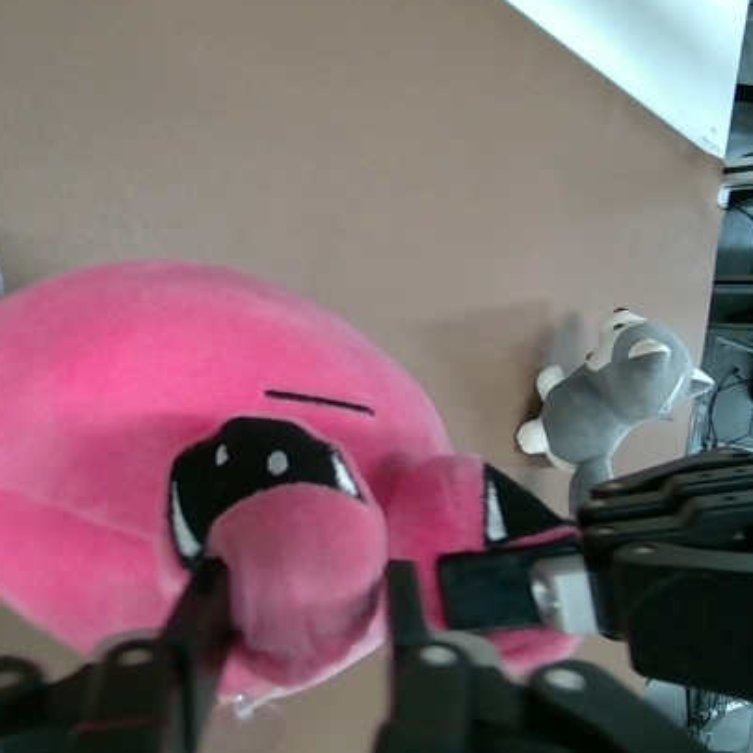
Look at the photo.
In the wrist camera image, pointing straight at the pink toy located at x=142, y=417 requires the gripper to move up.
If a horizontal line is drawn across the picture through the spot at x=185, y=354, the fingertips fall below it.
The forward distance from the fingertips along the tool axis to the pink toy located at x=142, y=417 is 3 cm.
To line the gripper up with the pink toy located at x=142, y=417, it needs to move 5 cm to the left.
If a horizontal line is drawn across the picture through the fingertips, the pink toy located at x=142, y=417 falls above it.
